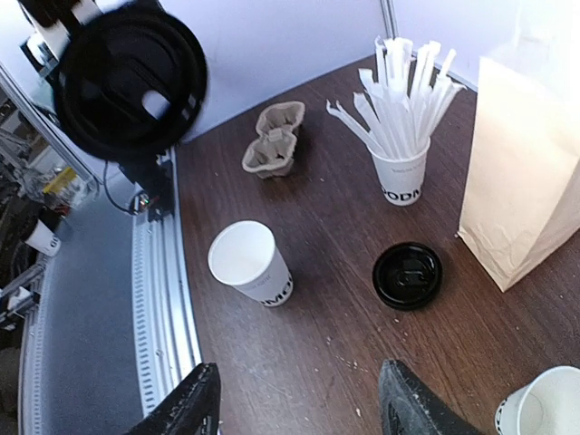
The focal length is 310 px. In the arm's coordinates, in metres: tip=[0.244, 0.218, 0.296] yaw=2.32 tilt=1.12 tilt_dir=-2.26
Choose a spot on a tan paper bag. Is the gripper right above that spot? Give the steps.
Tan paper bag: pixel (520, 212)
Where the gripper would land: (366, 410)
Offset right in the image ~ 0.183 m
Offset up in the image ~ 0.133 m
Image right, in the arm's axes = (cos(yaw), sin(yaw)) = (cos(2.32), sin(2.32)) = (-0.681, 0.732)
Image up, in the arm's axes = (-sin(yaw), cos(yaw)) = (-0.732, -0.681)
Move = offset right * image right + offset up * image up = 0.183 * (-0.681, 0.732) + 0.133 * (-0.732, -0.681) = (-0.222, 0.043) m
Goal = tip + move = (0.244, 0.218) + (-0.222, 0.043) = (0.022, 0.261) m
Distance to move = sqrt((-0.222)**2 + 0.043**2) = 0.226 m
Lined up (within 0.02 m)? 0.226 >= 0.02, so no
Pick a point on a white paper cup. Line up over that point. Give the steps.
White paper cup: pixel (245, 258)
Where the gripper would land: (366, 410)
Offset right in the image ~ -0.114 m
Offset up in the image ~ 0.170 m
Image right, in the arm's axes = (cos(yaw), sin(yaw)) = (cos(2.32), sin(2.32)) = (-0.681, 0.732)
Image up, in the arm's axes = (-sin(yaw), cos(yaw)) = (-0.732, -0.681)
Move = offset right * image right + offset up * image up = -0.114 * (-0.681, 0.732) + 0.170 * (-0.732, -0.681) = (-0.047, -0.199) m
Goal = tip + move = (0.244, 0.218) + (-0.047, -0.199) = (0.197, 0.019) m
Distance to move = sqrt((-0.047)**2 + (-0.199)**2) = 0.204 m
Lined up before the move (within 0.02 m)? 0.204 >= 0.02, so no
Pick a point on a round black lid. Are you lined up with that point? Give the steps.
Round black lid: pixel (136, 53)
Where the gripper would land: (366, 410)
Offset right in the image ~ -0.070 m
Offset up in the image ~ 0.144 m
Image right, in the arm's axes = (cos(yaw), sin(yaw)) = (cos(2.32), sin(2.32)) = (-0.681, 0.732)
Image up, in the arm's axes = (-sin(yaw), cos(yaw)) = (-0.732, -0.681)
Move = offset right * image right + offset up * image up = -0.070 * (-0.681, 0.732) + 0.144 * (-0.732, -0.681) = (-0.058, -0.149) m
Goal = tip + move = (0.244, 0.218) + (-0.058, -0.149) = (0.186, 0.069) m
Distance to move = sqrt((-0.058)**2 + (-0.149)**2) = 0.160 m
Lined up (within 0.02 m)? 0.160 >= 0.02, so no
